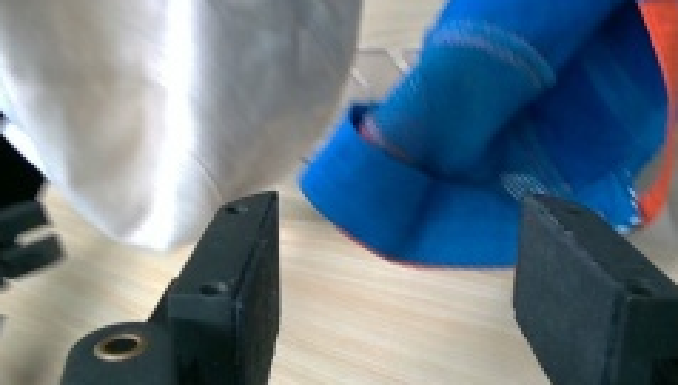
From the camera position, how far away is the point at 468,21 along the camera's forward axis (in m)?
0.188

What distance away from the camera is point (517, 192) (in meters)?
0.225

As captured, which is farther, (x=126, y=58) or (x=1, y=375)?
(x=1, y=375)

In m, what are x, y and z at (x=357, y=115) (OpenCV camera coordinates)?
(0.006, -0.025, 0.202)

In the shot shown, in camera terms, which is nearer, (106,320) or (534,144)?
(534,144)

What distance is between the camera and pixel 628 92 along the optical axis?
21.4cm

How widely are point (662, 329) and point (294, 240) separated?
1.140ft

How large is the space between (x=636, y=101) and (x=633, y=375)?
0.167 m

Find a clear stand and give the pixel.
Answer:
[673, 209]

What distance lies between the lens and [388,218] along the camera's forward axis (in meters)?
0.208

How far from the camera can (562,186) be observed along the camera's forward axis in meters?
0.228

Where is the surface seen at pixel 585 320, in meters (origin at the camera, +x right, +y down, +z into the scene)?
(0.032, 0.017, 0.079)

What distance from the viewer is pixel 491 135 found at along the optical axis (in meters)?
0.206

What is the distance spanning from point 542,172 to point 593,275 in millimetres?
156

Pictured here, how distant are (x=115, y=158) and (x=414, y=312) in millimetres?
179

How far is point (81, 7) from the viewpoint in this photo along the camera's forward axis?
0.235m

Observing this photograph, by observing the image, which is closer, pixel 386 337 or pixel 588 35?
pixel 588 35

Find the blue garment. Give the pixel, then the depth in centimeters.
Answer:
[562, 61], 19.8 centimeters

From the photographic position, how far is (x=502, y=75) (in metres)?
0.192
